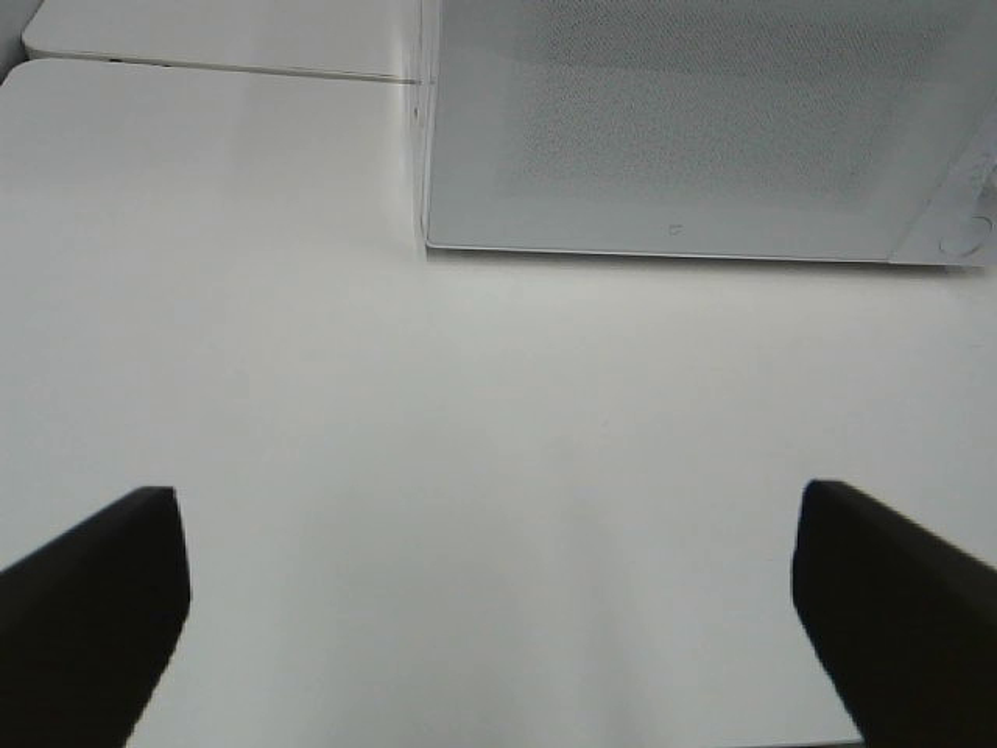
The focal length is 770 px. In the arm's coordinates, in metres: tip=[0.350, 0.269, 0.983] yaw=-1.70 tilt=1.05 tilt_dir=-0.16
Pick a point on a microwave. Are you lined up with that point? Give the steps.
Microwave: pixel (676, 128)
Where the gripper would land if lowered vertically: below the image
Error right in the image ≈ 0.121 m
Error up in the image ≈ 0.336 m
Image right, in the arm's axes = (cos(yaw), sin(yaw)) = (cos(-1.70), sin(-1.70)) = (-0.129, -0.992)
Image up, in the arm's axes = (-sin(yaw), cos(yaw)) = (0.992, -0.129)
Move = error right * image right + error up * image up = 0.121 * (-0.129, -0.992) + 0.336 * (0.992, -0.129) = (0.318, -0.163) m
Goal = tip + move = (0.350, 0.269) + (0.318, -0.163) = (0.668, 0.106) m
Distance to move = sqrt(0.318^2 + (-0.163)^2) = 0.357 m
Lined up (within 0.02 m)? 0.357 >= 0.02, so no
